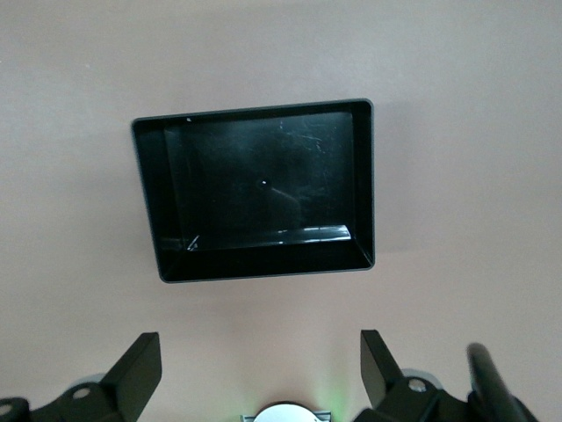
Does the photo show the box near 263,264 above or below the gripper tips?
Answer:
The box near 263,264 appears above the gripper tips in the photo.
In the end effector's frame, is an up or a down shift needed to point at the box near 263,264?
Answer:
Go down.
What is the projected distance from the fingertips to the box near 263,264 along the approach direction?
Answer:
Still 35.7 cm.
